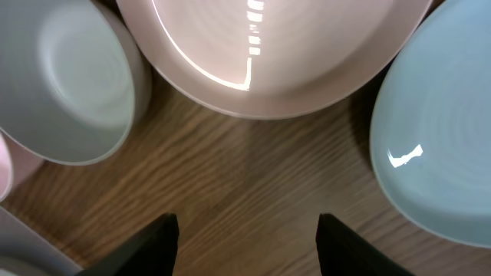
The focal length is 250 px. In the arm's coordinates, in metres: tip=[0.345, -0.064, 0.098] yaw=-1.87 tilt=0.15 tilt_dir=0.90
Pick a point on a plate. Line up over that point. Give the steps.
Plate: at (430, 145)
Where the gripper would land: (262, 132)
Gap right in the image: about 0.119 m
Gap up in the image: about -0.001 m
Image right, in the arm's axes = (cos(yaw), sin(yaw)) = (cos(-1.87), sin(-1.87)) = (-0.295, -0.956)
Image up, in the arm's axes = (-sin(yaw), cos(yaw)) = (0.956, -0.295)
Move = gap right * image right + gap up * image up = 0.119 * (-0.295, -0.956) + (-0.001) * (0.956, -0.295) = (-0.036, -0.113) m
New position = tip + move = (0.345, -0.064) + (-0.036, -0.113) = (0.309, -0.177) m
Distance to move = sqrt((-0.036)^2 + (-0.113)^2) = 0.119 m
Lined up to begin with (within 0.02 m)? 0.119 >= 0.02, so no
